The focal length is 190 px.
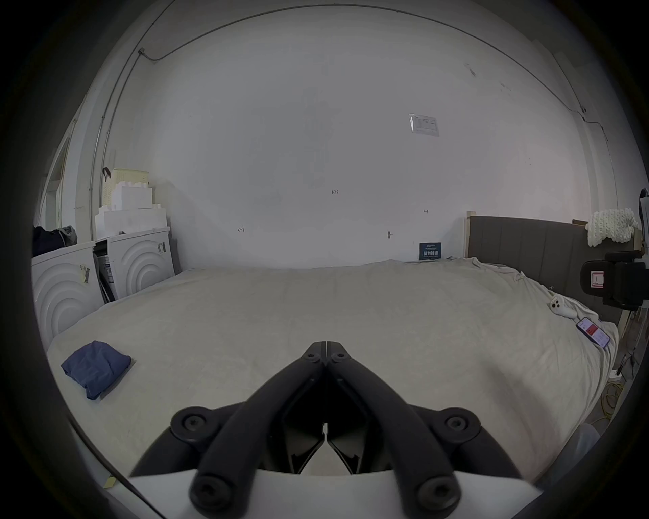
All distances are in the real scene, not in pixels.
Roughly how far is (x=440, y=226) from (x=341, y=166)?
0.783m

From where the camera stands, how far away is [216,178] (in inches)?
44.68

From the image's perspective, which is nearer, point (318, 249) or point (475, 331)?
point (475, 331)

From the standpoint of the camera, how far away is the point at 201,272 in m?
1.060

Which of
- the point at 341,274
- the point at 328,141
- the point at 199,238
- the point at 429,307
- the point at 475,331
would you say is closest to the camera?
the point at 475,331

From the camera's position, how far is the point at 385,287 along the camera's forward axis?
29.47 inches

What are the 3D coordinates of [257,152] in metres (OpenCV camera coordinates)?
(-0.448, -0.714, 1.093)

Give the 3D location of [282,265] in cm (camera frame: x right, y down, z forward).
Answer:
(-28.6, 3.5, 124.9)

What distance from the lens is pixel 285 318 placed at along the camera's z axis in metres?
0.541

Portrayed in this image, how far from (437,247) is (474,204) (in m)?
0.478

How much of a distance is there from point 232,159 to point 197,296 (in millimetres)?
941

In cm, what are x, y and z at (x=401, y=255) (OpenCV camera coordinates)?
(50.4, -3.0, 121.1)

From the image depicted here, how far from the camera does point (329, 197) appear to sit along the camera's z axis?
1152 millimetres

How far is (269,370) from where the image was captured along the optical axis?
13.23 inches

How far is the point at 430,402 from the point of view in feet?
0.763

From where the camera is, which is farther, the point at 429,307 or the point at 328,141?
the point at 328,141

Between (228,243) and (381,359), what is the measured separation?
1.224 metres

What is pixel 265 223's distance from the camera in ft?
3.925

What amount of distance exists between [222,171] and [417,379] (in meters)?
1.486

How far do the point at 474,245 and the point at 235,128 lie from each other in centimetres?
180.3

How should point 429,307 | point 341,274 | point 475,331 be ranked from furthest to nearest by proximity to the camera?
point 341,274 → point 429,307 → point 475,331

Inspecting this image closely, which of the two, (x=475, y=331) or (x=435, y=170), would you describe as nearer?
(x=475, y=331)

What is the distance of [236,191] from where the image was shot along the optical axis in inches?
45.45
